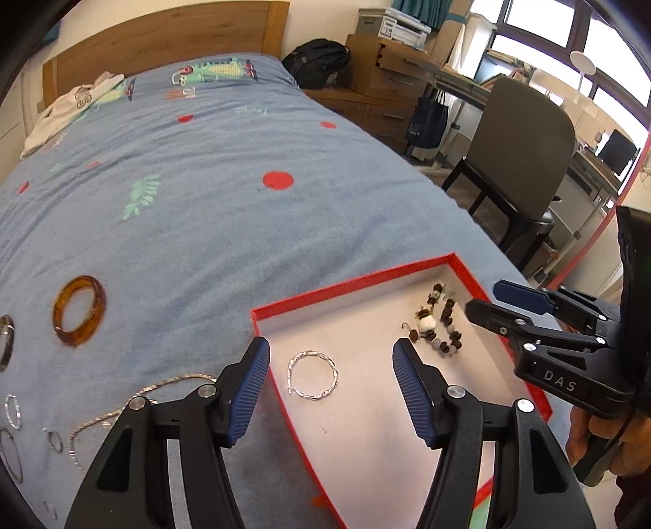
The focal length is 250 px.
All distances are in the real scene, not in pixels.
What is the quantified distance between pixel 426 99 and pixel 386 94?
0.258 metres

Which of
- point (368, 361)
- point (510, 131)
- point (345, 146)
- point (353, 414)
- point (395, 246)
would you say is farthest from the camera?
point (510, 131)

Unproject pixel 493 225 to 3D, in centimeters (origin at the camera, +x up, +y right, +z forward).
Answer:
(33.6, 105.8, 135.4)

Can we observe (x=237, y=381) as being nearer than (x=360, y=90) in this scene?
Yes

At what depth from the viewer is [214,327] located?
0.606 feet

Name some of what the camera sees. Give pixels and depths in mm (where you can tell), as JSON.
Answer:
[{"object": "amber bangle", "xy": [79, 310]}, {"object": "dark chair", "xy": [525, 163], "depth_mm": 612}, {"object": "twisted silver ring bracelet", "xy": [312, 375]}, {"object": "white stone", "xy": [426, 324], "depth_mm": 214}, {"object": "red-rimmed box", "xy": [350, 283], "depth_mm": 193}, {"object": "silver chain", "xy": [154, 387]}]

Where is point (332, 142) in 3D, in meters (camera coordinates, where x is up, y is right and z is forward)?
(0.270, 0.004, 0.452)

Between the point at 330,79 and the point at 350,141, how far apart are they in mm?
1271

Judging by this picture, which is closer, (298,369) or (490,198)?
(298,369)

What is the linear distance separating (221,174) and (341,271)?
0.231 metres

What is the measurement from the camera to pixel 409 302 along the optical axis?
237mm

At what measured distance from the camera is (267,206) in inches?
11.31

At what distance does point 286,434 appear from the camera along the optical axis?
0.486ft

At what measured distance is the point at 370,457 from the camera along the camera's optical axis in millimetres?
148

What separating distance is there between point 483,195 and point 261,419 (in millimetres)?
1489

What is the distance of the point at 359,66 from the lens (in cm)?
112.5

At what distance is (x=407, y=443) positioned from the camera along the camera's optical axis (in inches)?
6.18

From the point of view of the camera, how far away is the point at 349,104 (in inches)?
48.37
